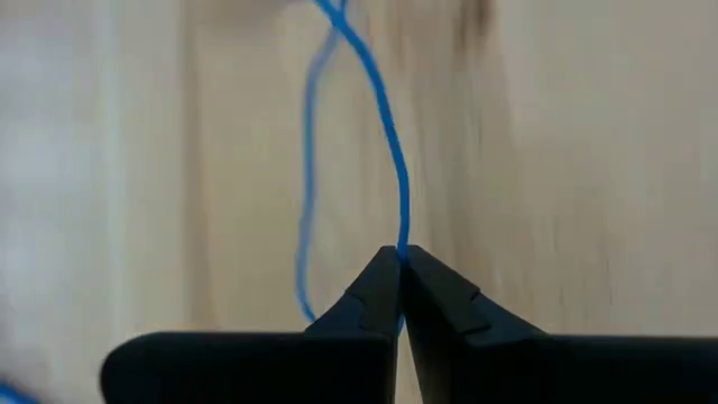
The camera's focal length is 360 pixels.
Estimate how far from the lens pixel [443, 282] is. I need it in cm.
8.0 cm
How distant is pixel [432, 260] from pixel [135, 223] (cm)?
15.4 cm
Compute the depth of pixel [699, 75] in camera coordinates. I need it in cm.
14.0 cm
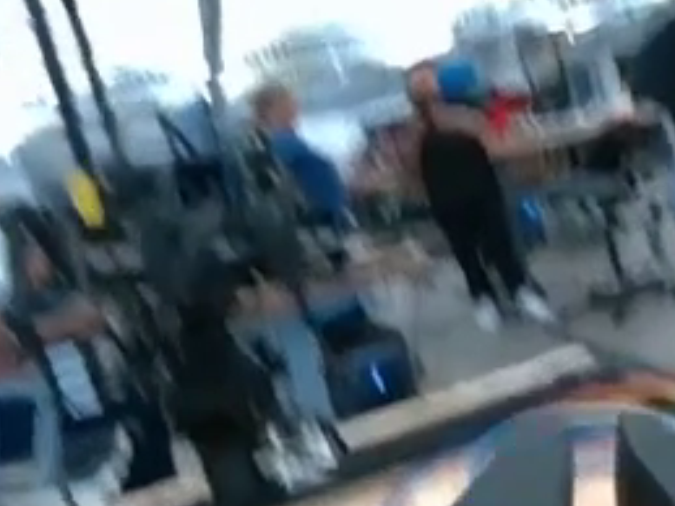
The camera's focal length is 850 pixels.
Estimate how far from the lens pixel [173, 196] is. I need it in cm.
68.5 cm
How distant is pixel [355, 58] from pixel [587, 66] (cm)?
141.5 cm
Compute the depth of pixel [376, 426] in camera coordinates. I need it in cm.
87.5 cm
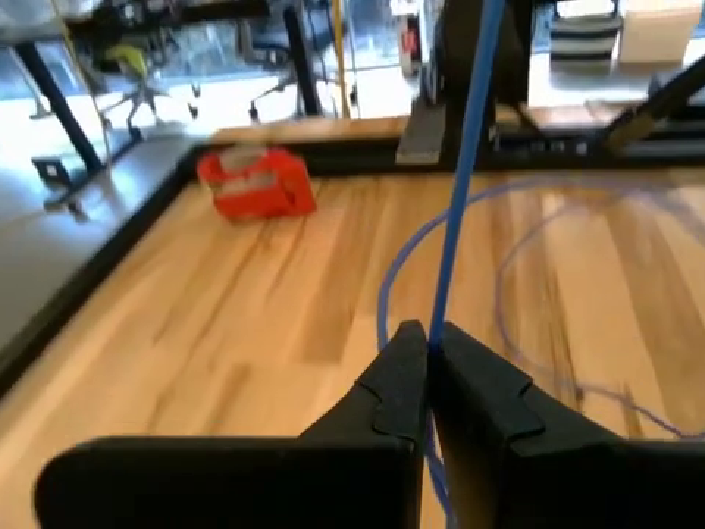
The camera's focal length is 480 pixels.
Estimate how far from the lens pixel [535, 266] is. I need it in cm.
39.0 cm
How distant is pixel [11, 91] from pixel [404, 388] (cm)?
481.3 cm
Compute the depth of pixel [175, 122] in camera coordinates. I need it in cm.
308.7 cm
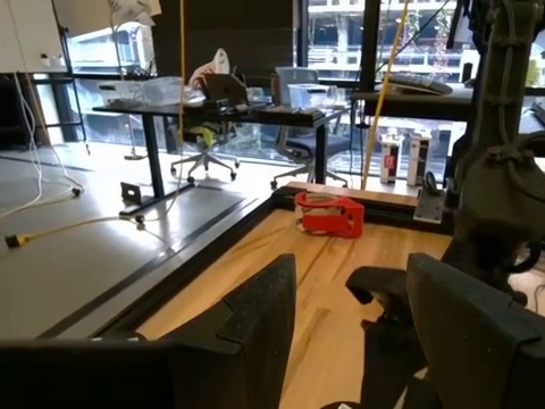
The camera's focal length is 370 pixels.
Estimate how far from the lens pixel [92, 315] is. I need it in cm.
177.2 cm
How distant is pixel [2, 257] from pixel [175, 203] (cm)?
114.5 cm
Compute the depth of pixel [2, 257] in camera coordinates. I need it in cm.
231.7 cm
